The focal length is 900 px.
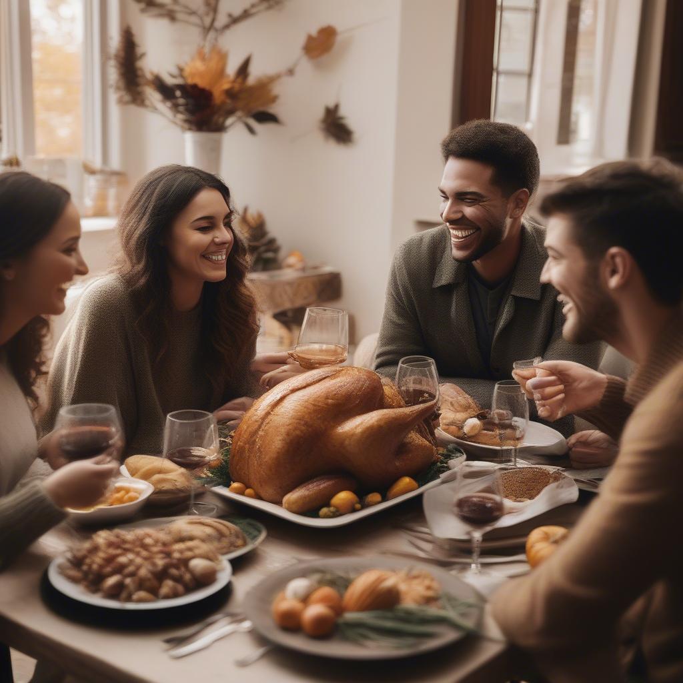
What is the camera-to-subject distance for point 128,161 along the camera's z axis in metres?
4.79

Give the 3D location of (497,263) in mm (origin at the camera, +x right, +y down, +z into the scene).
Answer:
(452, -226, 2605)

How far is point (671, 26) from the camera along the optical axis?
16.0 feet

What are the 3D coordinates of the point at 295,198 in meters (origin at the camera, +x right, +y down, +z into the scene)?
(-0.24, -0.75, 4.72)

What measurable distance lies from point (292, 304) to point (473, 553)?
304 centimetres

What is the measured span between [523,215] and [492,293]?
0.86 feet

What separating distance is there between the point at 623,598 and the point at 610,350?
1.43 meters

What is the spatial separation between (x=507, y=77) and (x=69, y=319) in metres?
3.27

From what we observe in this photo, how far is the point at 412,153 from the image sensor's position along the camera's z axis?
4.23 m

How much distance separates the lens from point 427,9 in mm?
4066

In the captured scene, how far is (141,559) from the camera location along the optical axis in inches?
48.7

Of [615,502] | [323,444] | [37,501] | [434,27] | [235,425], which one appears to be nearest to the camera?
[615,502]

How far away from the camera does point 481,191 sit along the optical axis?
8.27 ft

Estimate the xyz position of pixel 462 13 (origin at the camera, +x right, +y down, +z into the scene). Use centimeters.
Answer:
(55, -148, 405)

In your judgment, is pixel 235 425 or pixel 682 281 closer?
pixel 682 281

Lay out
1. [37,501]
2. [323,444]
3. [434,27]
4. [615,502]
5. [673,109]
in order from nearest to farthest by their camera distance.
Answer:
[615,502] → [37,501] → [323,444] → [434,27] → [673,109]

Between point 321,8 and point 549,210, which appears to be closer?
point 549,210

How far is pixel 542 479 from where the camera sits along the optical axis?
167cm

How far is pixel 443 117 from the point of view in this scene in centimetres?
413

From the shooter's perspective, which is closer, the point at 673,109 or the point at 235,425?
the point at 235,425

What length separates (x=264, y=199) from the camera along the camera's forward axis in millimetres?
4797

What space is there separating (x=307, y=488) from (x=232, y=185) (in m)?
3.55

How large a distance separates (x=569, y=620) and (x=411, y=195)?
3.37 m
